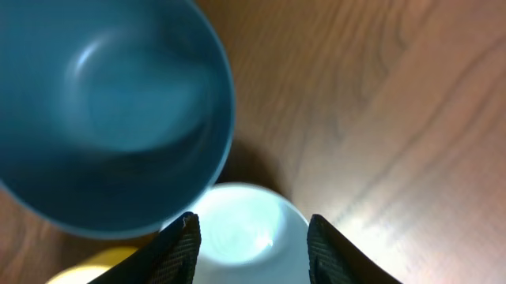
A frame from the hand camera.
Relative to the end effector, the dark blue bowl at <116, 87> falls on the left.
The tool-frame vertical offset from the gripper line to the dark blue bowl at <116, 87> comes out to two centimetres up.
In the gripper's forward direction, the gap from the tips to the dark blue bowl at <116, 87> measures fourteen centimetres.
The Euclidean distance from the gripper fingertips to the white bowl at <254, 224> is fourteen centimetres.
